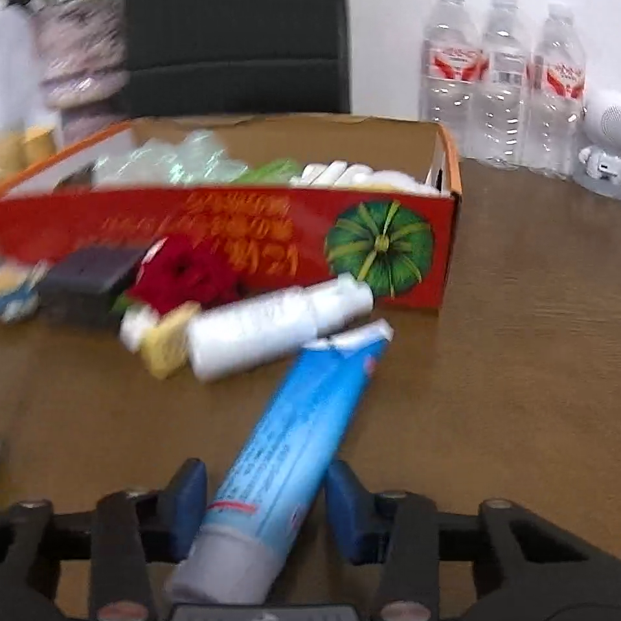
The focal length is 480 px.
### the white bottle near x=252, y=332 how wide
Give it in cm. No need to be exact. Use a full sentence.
To grasp the white bottle near x=252, y=332, the gripper must open about 3cm.

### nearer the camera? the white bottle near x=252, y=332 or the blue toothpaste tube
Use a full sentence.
Of the white bottle near x=252, y=332 and the blue toothpaste tube, the shallower in depth is the blue toothpaste tube.

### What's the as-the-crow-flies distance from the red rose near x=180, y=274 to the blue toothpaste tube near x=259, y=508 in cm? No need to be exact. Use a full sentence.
The distance separating the red rose near x=180, y=274 and the blue toothpaste tube near x=259, y=508 is roughly 15cm.

